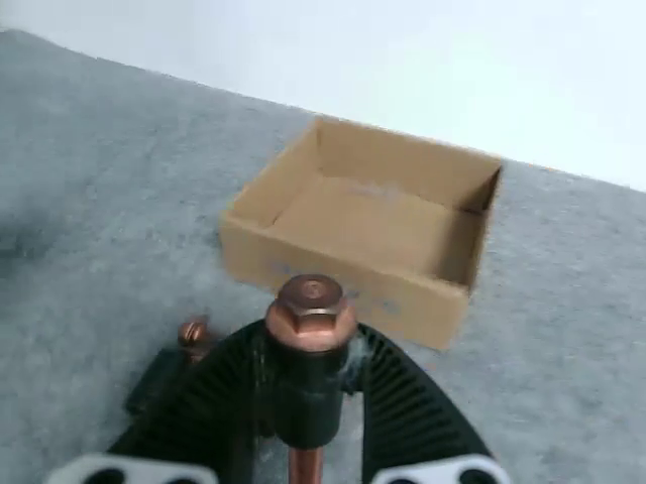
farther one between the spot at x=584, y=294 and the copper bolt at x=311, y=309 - The spot at x=584, y=294
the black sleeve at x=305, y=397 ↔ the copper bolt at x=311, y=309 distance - 0.9 inches
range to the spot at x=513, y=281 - 12.5 inches
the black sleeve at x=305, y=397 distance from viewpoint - 4.3 inches
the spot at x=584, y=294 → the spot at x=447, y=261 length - 3.7 inches
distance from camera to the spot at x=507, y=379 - 10.2 inches
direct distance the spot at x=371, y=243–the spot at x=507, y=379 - 5.2 inches
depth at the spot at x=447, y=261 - 13.0 inches
